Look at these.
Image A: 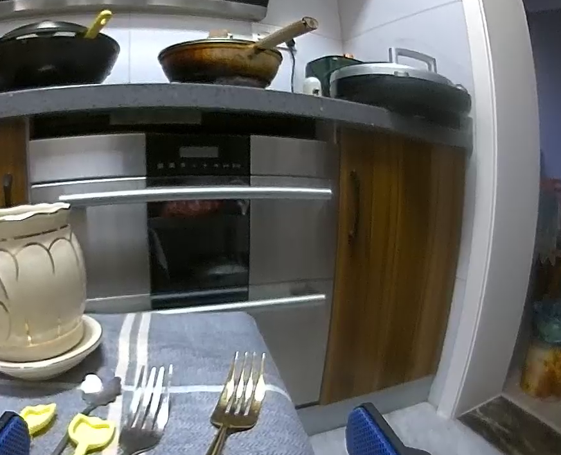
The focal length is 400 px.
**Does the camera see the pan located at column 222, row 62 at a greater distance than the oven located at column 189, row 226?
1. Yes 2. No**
1.

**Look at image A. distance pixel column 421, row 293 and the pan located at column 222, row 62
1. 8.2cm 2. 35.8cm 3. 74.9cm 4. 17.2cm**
3.

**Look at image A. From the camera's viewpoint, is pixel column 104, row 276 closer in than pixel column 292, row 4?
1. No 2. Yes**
2.

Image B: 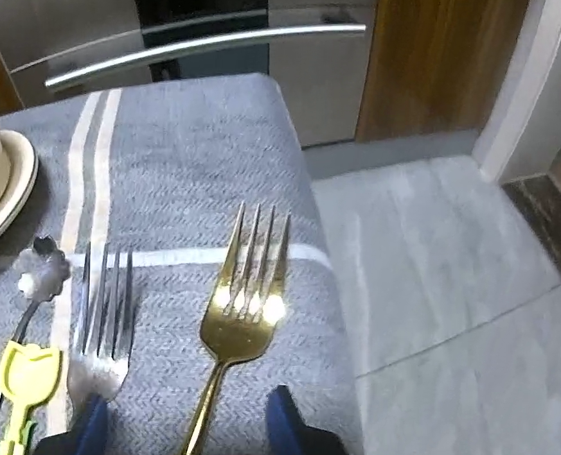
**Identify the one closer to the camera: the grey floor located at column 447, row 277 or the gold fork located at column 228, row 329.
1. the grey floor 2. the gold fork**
2.

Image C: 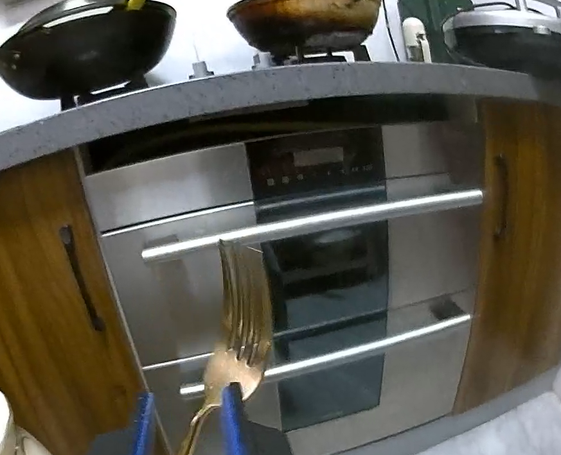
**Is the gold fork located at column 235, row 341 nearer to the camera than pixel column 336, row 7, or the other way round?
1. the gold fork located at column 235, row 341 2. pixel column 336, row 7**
1.

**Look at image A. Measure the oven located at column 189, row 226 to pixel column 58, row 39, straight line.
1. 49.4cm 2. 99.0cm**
1.

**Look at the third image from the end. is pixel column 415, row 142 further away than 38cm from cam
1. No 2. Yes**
2.

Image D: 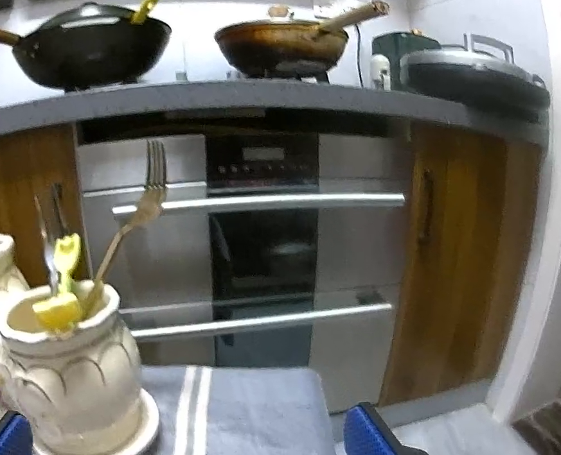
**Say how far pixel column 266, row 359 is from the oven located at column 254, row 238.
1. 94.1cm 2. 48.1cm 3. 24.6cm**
3.

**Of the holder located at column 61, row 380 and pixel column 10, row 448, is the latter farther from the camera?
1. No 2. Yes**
1.

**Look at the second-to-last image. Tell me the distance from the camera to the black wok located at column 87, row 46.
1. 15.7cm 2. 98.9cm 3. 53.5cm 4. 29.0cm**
3.

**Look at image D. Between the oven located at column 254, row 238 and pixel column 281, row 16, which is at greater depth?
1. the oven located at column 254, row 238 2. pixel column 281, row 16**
2.

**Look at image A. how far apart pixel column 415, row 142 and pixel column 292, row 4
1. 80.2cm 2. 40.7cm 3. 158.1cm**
1.

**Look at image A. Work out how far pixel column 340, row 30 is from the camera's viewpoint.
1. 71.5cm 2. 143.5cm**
2.

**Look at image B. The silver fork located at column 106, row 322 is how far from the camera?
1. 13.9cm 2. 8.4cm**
1.

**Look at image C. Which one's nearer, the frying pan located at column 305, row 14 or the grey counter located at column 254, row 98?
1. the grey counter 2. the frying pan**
1.

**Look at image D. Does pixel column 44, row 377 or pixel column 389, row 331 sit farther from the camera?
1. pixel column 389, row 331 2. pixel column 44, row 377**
1.

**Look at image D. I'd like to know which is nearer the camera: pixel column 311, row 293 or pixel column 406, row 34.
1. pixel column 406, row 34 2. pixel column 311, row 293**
2.

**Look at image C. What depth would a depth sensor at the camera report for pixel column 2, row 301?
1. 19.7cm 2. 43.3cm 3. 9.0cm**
2.

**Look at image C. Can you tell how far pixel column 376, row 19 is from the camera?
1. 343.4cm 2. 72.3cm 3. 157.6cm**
2.

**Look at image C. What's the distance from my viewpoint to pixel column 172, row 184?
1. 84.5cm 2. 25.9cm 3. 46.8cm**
3.

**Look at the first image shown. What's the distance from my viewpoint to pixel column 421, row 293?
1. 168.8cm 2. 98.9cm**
2.

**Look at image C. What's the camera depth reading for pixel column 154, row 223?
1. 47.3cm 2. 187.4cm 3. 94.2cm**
1.

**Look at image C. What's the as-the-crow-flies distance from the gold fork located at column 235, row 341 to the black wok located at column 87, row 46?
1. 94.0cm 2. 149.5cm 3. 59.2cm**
3.

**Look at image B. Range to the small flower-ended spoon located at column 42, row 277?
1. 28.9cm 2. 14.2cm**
2.

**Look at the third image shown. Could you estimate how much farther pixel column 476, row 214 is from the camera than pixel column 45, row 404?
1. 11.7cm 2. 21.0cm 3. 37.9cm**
1.

